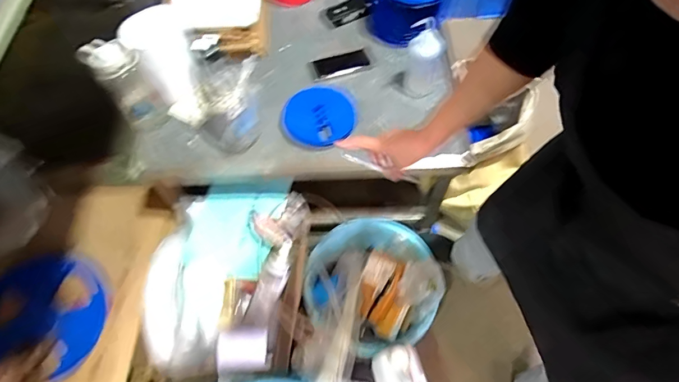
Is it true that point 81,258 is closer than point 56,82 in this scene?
Yes

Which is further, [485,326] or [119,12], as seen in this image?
[119,12]

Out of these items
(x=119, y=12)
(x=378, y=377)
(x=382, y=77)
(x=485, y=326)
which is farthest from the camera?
(x=119, y=12)

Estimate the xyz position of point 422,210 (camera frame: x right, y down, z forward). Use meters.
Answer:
(0.240, 0.057, 1.126)

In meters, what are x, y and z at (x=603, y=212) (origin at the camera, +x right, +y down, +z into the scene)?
(0.332, 0.026, 0.491)

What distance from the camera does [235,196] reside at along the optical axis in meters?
1.017

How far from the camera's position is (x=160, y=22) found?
0.891 meters

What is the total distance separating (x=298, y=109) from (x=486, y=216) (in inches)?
19.27

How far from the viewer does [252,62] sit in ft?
2.786

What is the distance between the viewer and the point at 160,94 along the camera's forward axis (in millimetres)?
936

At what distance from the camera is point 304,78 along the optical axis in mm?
1001

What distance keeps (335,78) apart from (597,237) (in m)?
0.703

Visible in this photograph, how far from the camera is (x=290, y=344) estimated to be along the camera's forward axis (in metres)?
0.940

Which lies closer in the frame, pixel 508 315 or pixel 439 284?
pixel 439 284

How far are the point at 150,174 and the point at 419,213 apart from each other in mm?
717

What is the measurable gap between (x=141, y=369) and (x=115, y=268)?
276mm

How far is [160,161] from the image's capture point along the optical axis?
0.910m

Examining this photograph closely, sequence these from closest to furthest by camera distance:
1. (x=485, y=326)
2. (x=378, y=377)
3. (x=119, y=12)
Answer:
1. (x=378, y=377)
2. (x=485, y=326)
3. (x=119, y=12)

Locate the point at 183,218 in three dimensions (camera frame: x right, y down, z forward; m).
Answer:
(-0.403, 0.072, 1.011)

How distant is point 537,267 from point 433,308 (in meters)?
0.450

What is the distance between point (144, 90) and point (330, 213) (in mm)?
583

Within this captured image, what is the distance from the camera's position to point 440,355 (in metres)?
1.060

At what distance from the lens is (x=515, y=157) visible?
102.4 centimetres
